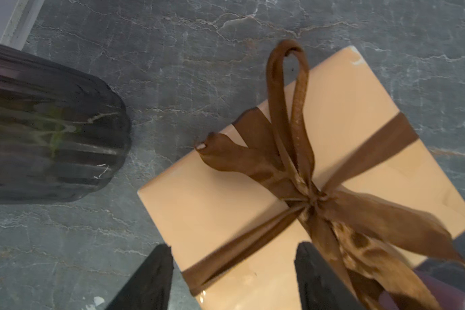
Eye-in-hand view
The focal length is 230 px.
**If a scanner moves across this frame left to right, which of the bow at pixel [306, 199] or the dark vase at pixel [8, 139] gets scanned earlier?**
The dark vase.

**Is it false that the dark vase at pixel [8, 139] sits right of the photo's centre?**
Yes.

